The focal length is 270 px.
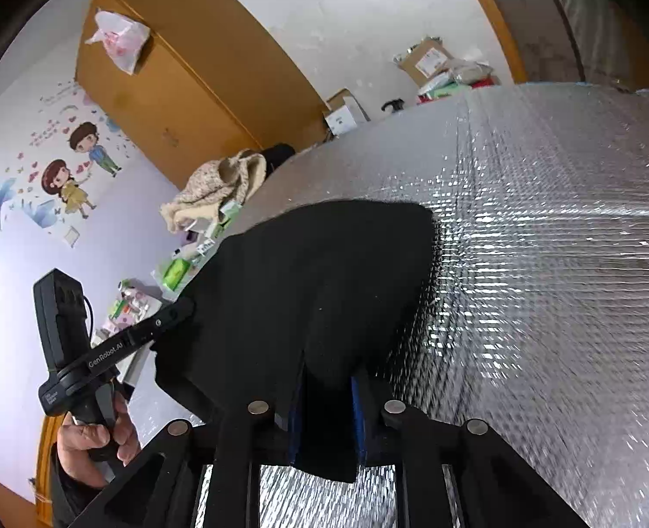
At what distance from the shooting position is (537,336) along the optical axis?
3.81 inches

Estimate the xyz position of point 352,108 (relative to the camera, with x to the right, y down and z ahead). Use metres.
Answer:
(0.129, -0.761, 1.145)

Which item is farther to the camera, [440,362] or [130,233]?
[130,233]

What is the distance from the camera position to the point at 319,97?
48.79 inches

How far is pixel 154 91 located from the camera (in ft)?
2.683

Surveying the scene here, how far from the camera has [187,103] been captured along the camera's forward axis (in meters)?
0.847

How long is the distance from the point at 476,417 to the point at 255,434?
97 millimetres

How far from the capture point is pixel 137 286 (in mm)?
1249

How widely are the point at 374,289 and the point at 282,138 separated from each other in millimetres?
1103

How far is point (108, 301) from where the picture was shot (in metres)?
1.108

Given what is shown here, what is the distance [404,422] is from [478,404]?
60mm

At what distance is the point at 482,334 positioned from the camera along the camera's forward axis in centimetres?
11.7

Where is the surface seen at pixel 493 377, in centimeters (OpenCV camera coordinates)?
(8.0, 5.2, 10.0)

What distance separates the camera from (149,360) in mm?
367

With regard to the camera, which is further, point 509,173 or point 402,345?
point 509,173

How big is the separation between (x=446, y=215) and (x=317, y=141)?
1.186 metres

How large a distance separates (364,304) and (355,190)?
0.192m

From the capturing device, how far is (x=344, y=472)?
0.090 meters

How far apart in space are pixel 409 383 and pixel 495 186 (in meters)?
0.160

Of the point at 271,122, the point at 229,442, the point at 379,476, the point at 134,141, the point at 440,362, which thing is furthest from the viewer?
the point at 134,141

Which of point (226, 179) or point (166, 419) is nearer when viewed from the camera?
point (166, 419)

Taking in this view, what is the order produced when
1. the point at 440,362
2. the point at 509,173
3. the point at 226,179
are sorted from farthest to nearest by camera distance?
the point at 226,179 > the point at 509,173 > the point at 440,362

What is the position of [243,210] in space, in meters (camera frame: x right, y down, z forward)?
(-0.157, -0.106, 0.500)
